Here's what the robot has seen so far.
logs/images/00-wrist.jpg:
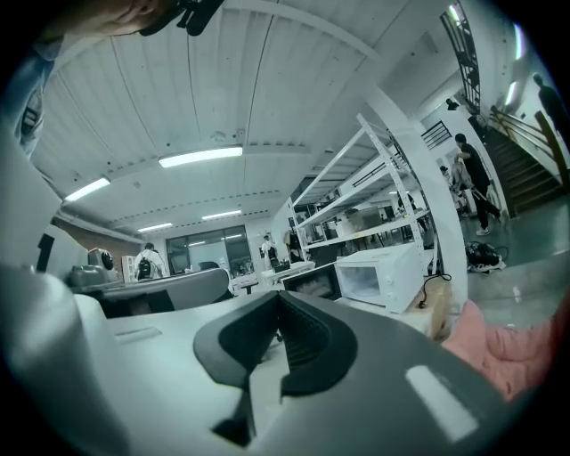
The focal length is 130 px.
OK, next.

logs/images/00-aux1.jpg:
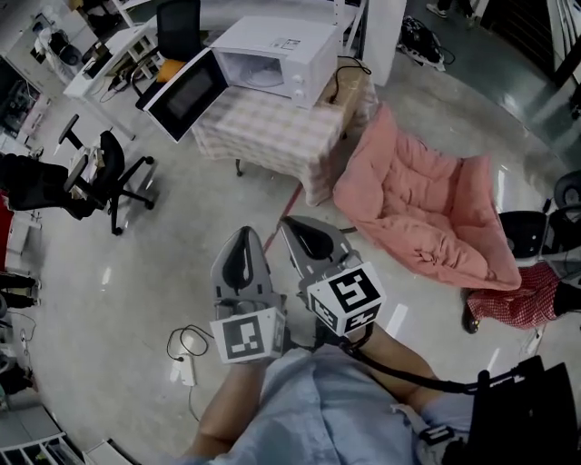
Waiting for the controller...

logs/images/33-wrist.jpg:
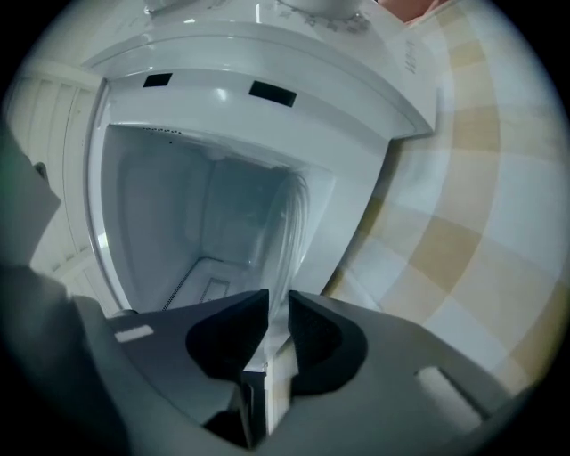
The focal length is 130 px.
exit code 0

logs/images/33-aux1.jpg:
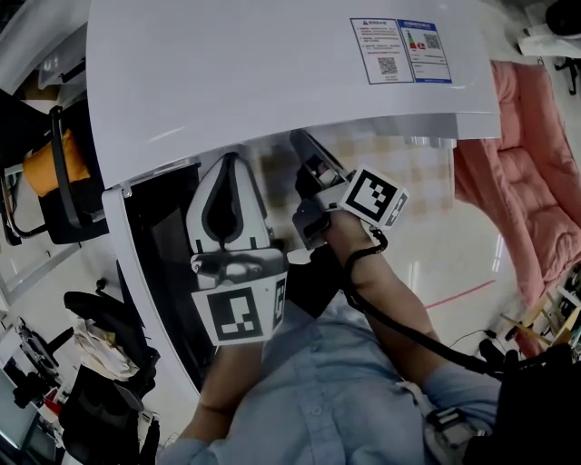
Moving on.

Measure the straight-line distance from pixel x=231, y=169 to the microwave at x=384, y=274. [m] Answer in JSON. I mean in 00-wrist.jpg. {"value_m": 2.90}
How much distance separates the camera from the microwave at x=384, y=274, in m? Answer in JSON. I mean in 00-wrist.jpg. {"value_m": 0.48}
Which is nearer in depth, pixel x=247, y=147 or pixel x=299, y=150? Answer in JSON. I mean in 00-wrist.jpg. {"value": "pixel x=247, y=147"}
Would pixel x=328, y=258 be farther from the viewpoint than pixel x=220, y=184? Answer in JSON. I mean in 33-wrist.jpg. {"value": false}
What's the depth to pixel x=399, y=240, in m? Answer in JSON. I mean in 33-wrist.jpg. {"value_m": 0.07}
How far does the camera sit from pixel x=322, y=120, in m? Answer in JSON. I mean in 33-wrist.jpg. {"value_m": 0.08}
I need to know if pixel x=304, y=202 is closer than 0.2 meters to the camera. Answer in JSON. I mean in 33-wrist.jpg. {"value": true}
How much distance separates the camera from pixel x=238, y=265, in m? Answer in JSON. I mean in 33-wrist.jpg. {"value_m": 0.38}
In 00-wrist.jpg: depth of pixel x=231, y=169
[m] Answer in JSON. {"value_m": 2.54}
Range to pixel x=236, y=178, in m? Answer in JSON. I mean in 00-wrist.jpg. {"value_m": 2.89}
